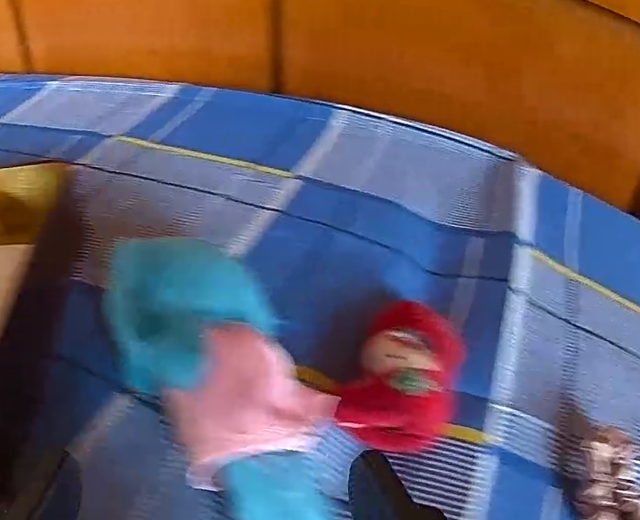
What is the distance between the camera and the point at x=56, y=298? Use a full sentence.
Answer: From the lens, the point at x=56, y=298 is about 9.3 in away.
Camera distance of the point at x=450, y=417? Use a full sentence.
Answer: The image puts the point at x=450, y=417 at a depth of 8.5 in.
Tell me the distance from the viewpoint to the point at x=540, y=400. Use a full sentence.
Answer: The camera sees the point at x=540, y=400 at a depth of 9.1 in.
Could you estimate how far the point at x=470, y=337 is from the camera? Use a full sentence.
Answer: Looking through the camera, the point at x=470, y=337 is about 10.1 in away.
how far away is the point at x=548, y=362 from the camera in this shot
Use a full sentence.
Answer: From where the picture was taken, the point at x=548, y=362 is about 9.8 in away.
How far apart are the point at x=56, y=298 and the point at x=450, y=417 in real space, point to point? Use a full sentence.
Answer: The 3D distance between the point at x=56, y=298 and the point at x=450, y=417 comes to 8.2 in.
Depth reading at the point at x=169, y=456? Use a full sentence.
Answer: The distance from the camera to the point at x=169, y=456 comes out to 7.4 in.
